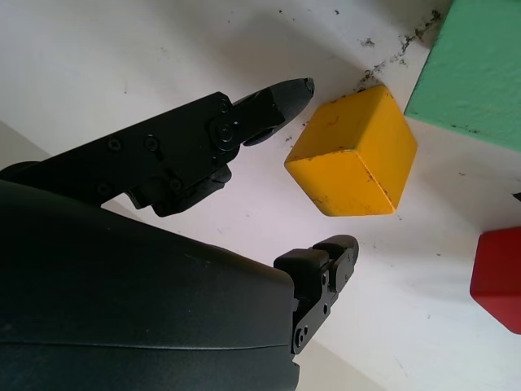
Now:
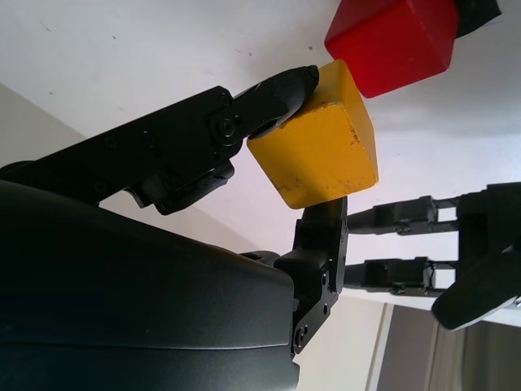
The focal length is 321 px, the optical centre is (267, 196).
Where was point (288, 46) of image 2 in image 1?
[413, 252]
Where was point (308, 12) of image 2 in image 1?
[437, 237]
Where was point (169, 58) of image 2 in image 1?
[292, 238]
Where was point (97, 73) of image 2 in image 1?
[222, 233]
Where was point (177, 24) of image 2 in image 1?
[305, 221]
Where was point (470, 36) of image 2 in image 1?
out of view
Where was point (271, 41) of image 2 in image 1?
[396, 246]
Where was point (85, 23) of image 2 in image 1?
[223, 206]
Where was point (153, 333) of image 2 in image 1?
on the gripper
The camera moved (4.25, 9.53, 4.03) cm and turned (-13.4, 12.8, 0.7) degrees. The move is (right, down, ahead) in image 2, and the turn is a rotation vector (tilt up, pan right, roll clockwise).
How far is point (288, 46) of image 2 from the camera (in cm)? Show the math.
In image 1: (413, 252)
Lens distortion: small
With the camera's turn undone = (413, 252) rotated by (13.4, -12.8, -0.7) degrees = (332, 174)
Disparity in y = 174 - 46 = 128 px
Pixels from centre = 174 - 196 = -22 px
Depth = (focal length * move down - pixels from centre * move ahead) / disparity = (321 * 9.53 - (-22) * 4.03) / 128 = (3059.13 - (-88.66)) / 128 = 3147.79 / 128 = 24.6 cm
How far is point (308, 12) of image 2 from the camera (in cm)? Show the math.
In image 1: (437, 237)
Lens distortion: small
With the camera's turn undone = (437, 237) rotated by (13.4, -12.8, -0.7) degrees = (353, 160)
Disparity in y = 160 - 12 = 148 px
Pixels from centre = 160 - 196 = -36 px
Depth = (focal length * move down - pixels from centre * move ahead) / disparity = (321 * 9.53 - (-36) * 4.03) / 148 = (3059.13 - (-145.08)) / 148 = 3204.21 / 148 = 21.7 cm
